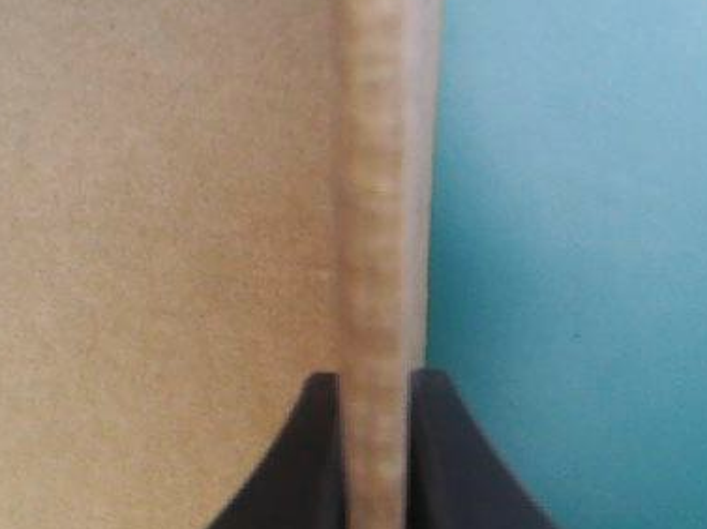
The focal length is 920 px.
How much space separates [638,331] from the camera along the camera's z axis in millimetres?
238

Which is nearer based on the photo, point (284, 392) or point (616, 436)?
point (284, 392)

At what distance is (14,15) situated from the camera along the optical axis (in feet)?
0.534

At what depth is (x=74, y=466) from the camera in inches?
7.52

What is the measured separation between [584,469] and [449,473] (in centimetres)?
16.4

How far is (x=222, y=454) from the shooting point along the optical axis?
188mm

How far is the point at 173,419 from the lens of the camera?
186 mm

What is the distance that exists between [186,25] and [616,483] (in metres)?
0.162

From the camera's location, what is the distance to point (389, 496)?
0.087 metres

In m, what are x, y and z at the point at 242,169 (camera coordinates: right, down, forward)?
(-0.020, -0.017, 0.169)

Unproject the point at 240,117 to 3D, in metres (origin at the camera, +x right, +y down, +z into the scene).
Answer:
(-0.020, -0.027, 0.166)

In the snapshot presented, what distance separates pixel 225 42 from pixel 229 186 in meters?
0.026

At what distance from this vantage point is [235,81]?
16.4 cm

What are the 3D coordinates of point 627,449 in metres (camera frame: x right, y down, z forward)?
(0.071, 0.047, 0.243)

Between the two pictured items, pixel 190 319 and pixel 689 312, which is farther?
pixel 689 312

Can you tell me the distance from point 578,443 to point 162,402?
114 mm

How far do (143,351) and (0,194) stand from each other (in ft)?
0.130

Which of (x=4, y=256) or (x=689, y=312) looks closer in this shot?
(x=4, y=256)

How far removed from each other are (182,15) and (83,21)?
0.018 metres

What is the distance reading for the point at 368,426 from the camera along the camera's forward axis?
8.5cm

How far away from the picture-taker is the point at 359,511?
0.088 metres
